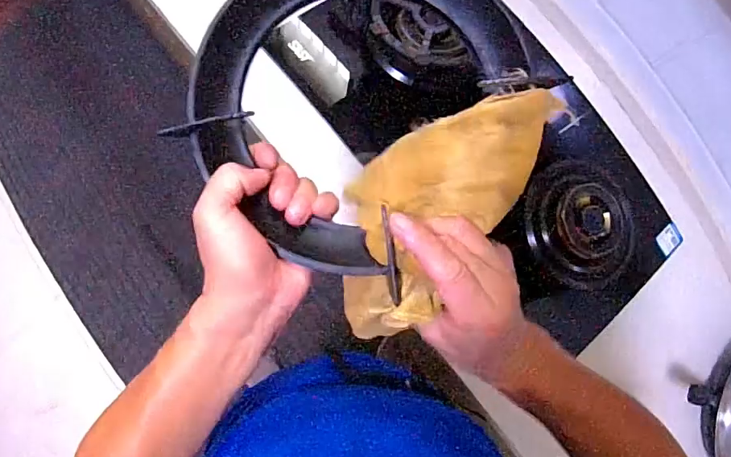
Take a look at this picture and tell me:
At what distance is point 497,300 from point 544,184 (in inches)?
21.64

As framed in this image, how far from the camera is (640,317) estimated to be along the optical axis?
804 mm

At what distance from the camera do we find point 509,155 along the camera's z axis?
1.098 ft

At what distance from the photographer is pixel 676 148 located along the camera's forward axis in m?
0.803

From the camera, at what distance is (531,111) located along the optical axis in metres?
0.326

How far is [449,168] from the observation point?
1.182ft

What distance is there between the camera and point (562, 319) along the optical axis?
76.0 cm

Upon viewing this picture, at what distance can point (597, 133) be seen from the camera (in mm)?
811

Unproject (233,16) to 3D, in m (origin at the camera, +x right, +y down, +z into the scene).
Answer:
(-0.090, -0.149, 0.313)

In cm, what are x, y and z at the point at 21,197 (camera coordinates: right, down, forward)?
(-121.2, -15.1, 144.1)

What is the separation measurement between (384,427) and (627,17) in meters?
0.803

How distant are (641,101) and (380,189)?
695 mm

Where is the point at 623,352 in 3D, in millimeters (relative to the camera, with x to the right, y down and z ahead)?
(470, 213, 791)

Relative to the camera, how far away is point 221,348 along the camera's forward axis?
0.311 m

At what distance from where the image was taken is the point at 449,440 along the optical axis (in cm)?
36.0
